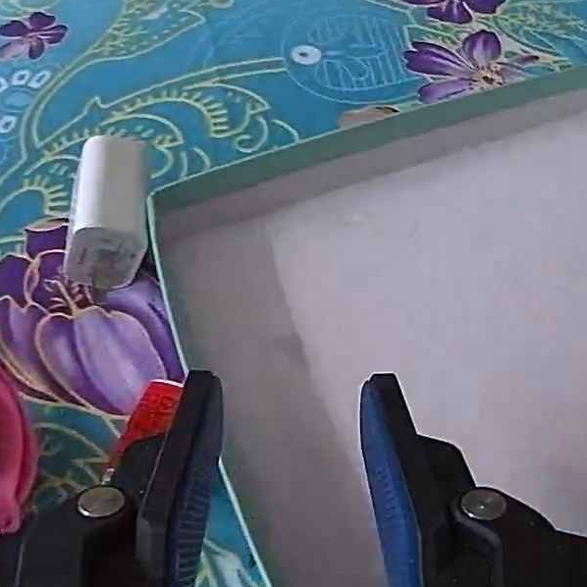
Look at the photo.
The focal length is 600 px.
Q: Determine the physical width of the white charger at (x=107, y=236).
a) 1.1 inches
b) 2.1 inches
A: a
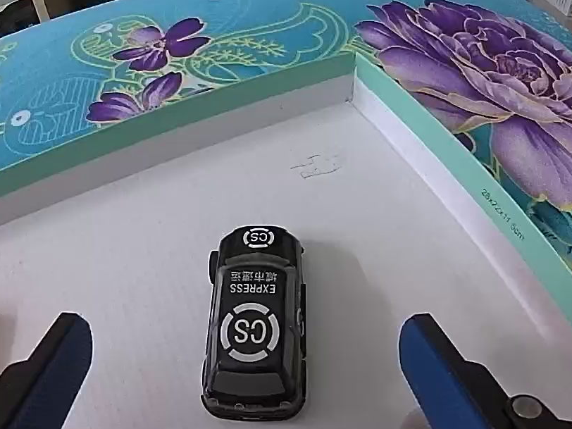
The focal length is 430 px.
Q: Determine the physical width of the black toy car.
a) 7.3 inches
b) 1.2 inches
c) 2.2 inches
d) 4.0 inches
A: b
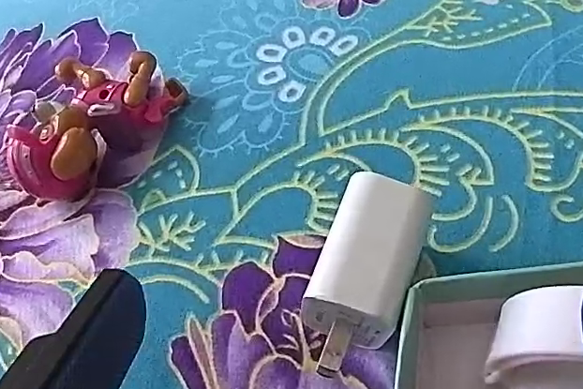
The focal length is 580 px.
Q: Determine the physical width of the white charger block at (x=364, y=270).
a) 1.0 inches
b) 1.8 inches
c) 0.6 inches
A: a
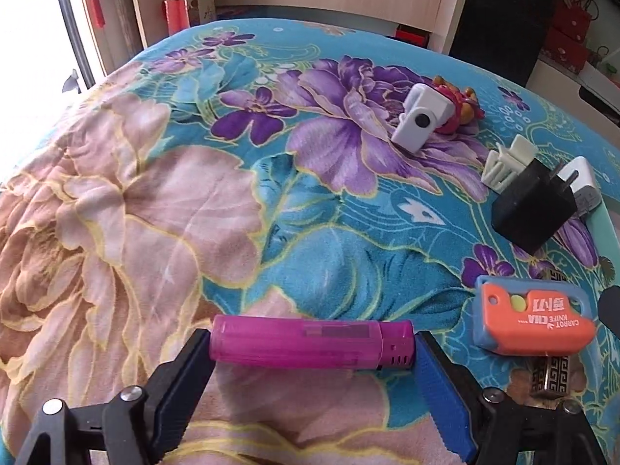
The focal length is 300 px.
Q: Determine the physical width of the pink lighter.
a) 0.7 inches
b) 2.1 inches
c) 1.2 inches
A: a
